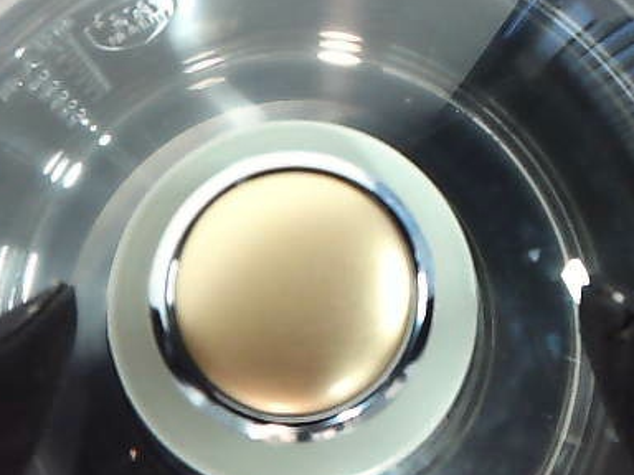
<question>width of the knob (mm)?</question>
<answer>40</answer>
